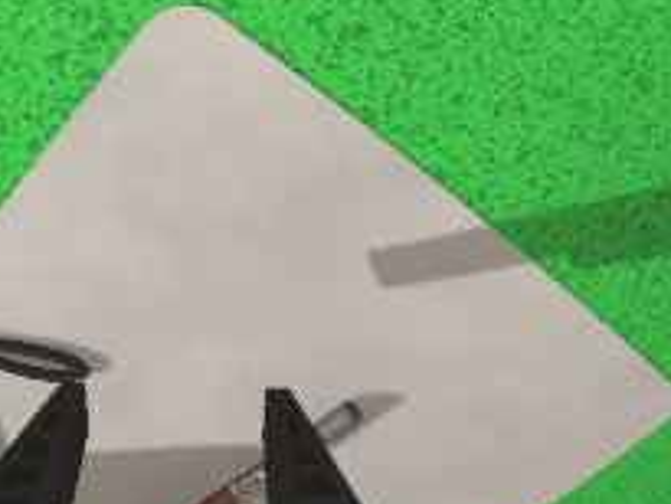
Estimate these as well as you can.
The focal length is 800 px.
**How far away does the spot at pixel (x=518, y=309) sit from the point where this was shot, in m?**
0.227 m

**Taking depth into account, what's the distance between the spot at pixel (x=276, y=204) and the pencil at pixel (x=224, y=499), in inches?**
4.4 in

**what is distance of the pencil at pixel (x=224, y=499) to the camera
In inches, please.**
9.7 in

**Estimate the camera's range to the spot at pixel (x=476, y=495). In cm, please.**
29.2 cm

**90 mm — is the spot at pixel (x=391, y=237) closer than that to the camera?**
no

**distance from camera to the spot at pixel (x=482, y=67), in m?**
0.173 m

